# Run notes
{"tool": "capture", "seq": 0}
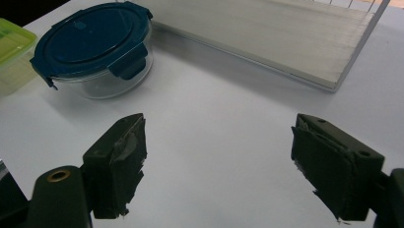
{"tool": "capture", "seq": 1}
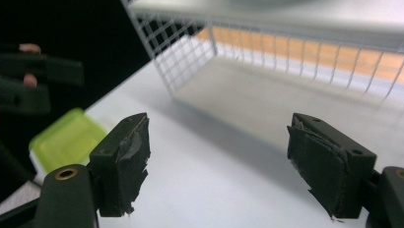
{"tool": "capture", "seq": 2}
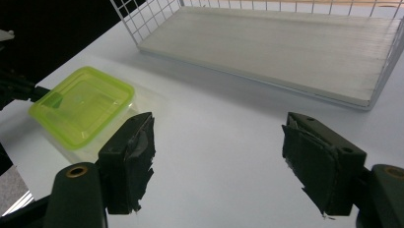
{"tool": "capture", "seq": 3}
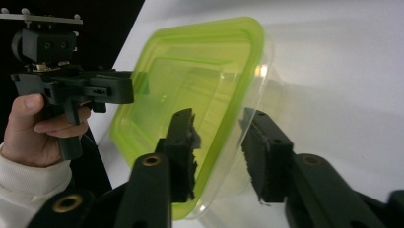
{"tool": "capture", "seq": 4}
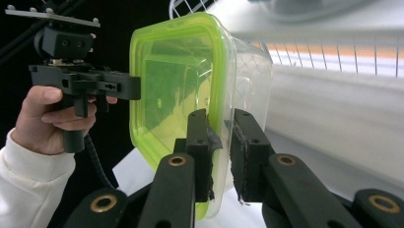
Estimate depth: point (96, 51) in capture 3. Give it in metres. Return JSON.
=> {"value_m": 1.094}
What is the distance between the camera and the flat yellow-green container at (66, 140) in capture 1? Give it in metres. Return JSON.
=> {"value_m": 0.435}
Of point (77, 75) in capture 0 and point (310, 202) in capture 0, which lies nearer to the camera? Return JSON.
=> {"value": "point (310, 202) in capture 0"}
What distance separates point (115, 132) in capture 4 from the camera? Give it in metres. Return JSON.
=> {"value_m": 1.224}
